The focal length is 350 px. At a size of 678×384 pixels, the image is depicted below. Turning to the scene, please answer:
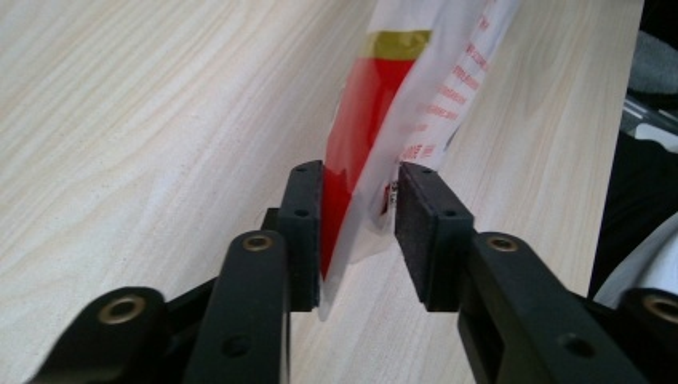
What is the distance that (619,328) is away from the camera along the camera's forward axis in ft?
0.20

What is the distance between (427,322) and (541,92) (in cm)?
18.3

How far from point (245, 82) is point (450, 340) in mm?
182

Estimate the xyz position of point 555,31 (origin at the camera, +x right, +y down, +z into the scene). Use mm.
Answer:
(171, -127, 272)

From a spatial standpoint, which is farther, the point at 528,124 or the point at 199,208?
the point at 528,124

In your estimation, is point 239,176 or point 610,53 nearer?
point 239,176

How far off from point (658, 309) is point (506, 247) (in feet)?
0.09

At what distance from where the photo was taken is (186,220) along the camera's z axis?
0.566ft

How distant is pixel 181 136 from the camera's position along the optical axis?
0.616 ft

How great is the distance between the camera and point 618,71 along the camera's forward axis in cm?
26.8

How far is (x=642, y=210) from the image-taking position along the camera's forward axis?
0.994ft

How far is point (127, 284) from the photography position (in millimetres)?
158

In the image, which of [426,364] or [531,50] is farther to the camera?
[531,50]

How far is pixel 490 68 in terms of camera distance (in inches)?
9.64

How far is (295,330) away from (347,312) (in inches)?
1.04

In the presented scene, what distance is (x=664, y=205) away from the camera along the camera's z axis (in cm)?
30.2

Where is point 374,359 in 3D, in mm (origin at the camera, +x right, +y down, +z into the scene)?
(17, 79, 164)

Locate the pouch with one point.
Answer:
(384, 136)
